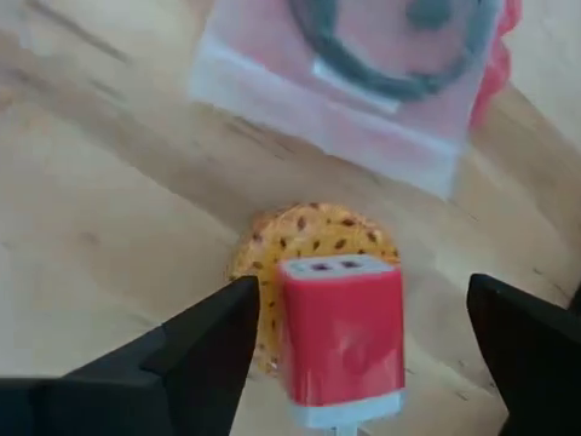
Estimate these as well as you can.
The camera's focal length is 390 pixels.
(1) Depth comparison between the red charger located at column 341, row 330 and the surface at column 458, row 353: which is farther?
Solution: The surface at column 458, row 353
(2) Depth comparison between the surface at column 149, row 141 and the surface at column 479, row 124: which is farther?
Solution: The surface at column 479, row 124
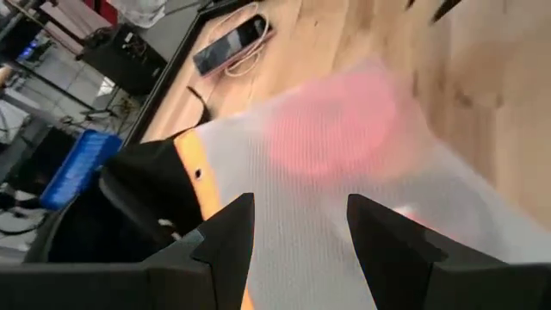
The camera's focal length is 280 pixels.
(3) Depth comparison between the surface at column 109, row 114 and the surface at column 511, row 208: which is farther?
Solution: The surface at column 109, row 114
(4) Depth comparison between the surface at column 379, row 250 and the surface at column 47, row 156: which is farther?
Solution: The surface at column 47, row 156
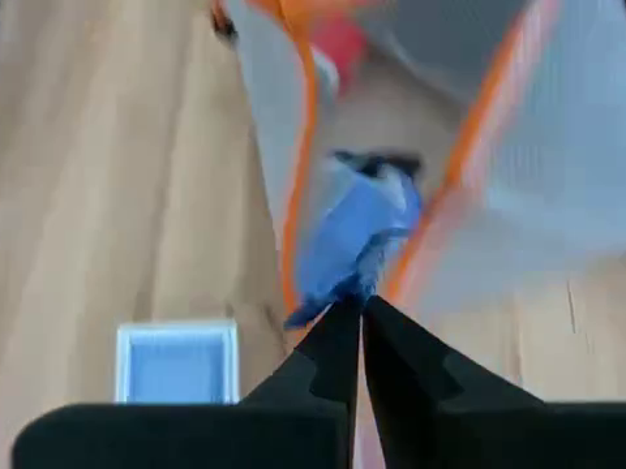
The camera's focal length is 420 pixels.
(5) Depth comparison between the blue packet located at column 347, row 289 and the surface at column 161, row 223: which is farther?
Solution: The surface at column 161, row 223
